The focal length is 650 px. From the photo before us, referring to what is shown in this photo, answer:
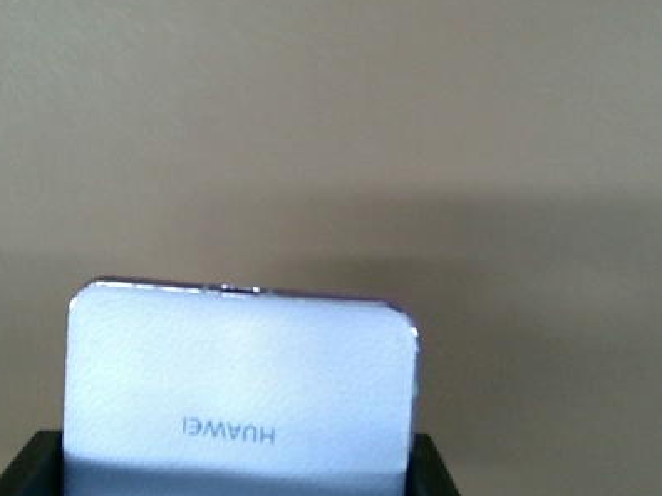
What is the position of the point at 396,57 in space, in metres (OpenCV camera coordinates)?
(0.027, -0.079, 0.270)

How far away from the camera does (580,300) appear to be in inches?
11.54

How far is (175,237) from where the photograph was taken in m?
0.28

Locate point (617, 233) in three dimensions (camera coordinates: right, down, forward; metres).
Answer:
(0.123, -0.006, 0.289)

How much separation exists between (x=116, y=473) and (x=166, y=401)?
1.9cm

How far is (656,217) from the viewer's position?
0.29m

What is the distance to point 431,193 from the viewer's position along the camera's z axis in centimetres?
28.1

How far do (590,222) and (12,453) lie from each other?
27.9 centimetres

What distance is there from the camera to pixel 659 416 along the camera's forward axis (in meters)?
0.30

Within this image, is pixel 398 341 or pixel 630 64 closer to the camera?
pixel 398 341

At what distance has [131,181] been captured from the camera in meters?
0.27

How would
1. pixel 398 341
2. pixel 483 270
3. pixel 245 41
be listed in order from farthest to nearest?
pixel 483 270 → pixel 245 41 → pixel 398 341

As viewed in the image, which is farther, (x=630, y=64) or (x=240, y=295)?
(x=630, y=64)

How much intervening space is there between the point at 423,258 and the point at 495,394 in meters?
0.07

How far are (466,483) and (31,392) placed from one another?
0.20 meters

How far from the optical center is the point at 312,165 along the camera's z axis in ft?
0.90

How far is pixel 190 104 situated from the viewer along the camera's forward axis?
0.27 meters

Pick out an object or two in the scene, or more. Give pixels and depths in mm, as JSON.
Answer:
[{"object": "phone", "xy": [240, 463], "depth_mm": 134}]
